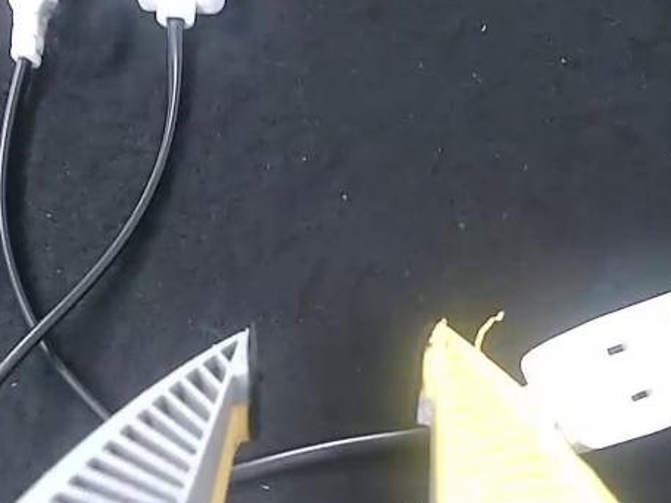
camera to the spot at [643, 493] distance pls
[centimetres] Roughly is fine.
Around 17 centimetres.
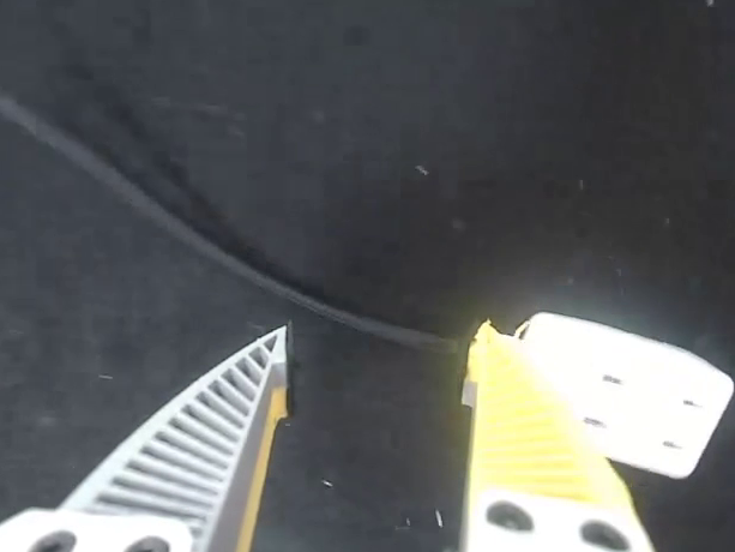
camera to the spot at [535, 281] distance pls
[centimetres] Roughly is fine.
Around 15 centimetres.
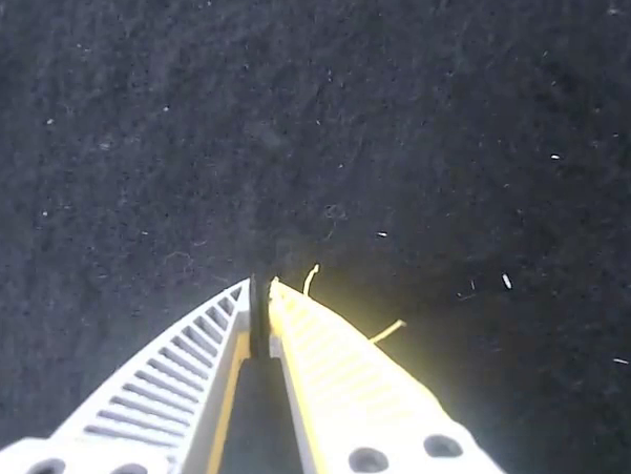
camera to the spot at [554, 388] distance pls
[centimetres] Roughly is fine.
Around 13 centimetres.
